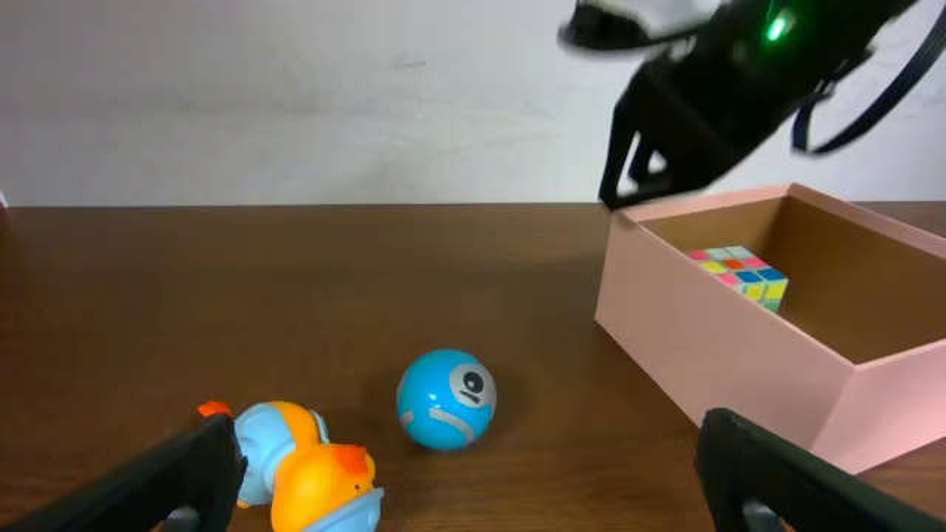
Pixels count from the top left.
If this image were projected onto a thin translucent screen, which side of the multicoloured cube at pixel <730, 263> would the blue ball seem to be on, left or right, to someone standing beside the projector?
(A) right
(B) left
(B) left
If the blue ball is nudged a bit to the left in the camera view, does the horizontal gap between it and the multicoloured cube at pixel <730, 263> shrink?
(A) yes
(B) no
(B) no
